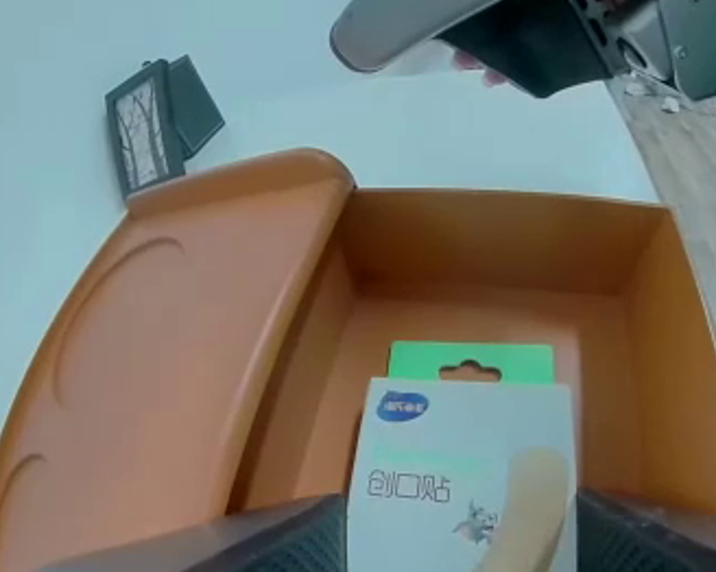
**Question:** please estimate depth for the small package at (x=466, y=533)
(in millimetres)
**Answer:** 69 mm from the camera.

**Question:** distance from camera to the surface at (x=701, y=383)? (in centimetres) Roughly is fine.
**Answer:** It's 6 cm away.

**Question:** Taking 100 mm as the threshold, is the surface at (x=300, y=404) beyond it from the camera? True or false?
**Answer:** true

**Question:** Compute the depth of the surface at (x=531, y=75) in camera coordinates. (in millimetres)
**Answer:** Around 118 mm.

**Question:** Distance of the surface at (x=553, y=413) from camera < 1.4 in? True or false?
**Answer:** false

